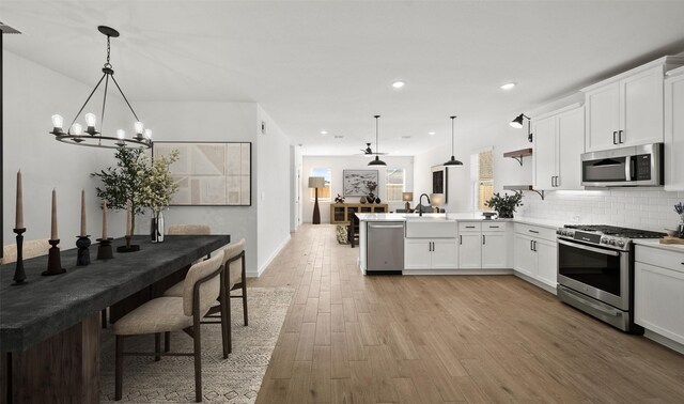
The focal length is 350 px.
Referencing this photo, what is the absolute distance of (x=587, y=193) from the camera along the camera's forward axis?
172 inches

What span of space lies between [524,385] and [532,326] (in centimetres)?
118

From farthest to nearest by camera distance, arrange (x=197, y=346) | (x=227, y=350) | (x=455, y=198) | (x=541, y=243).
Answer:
(x=455, y=198) → (x=541, y=243) → (x=227, y=350) → (x=197, y=346)

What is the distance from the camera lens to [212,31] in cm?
289

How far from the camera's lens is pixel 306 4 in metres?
2.46

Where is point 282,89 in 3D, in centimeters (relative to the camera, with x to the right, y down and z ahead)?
(-76, -145, 444)

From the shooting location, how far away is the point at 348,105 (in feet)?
17.1

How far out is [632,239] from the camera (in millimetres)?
3109

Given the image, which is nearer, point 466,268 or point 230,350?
point 230,350

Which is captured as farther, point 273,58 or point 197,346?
point 273,58

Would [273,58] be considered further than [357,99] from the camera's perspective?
No

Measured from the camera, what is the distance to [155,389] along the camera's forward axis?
2.28 m

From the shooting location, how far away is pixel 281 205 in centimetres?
768

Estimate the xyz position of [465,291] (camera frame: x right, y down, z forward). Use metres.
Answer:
(1.60, 1.16, 4.49)

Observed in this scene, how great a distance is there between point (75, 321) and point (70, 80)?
3829mm

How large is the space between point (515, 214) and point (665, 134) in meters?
2.88

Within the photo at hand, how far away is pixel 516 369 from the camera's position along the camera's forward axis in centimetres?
253

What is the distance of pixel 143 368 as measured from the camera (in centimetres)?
257

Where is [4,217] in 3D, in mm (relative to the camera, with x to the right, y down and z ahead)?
(-3234, 149, 3320)

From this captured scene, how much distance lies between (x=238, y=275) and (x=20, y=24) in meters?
2.70

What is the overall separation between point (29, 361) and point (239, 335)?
161 cm

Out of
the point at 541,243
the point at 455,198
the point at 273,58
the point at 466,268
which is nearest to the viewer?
the point at 273,58

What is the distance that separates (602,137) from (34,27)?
541cm
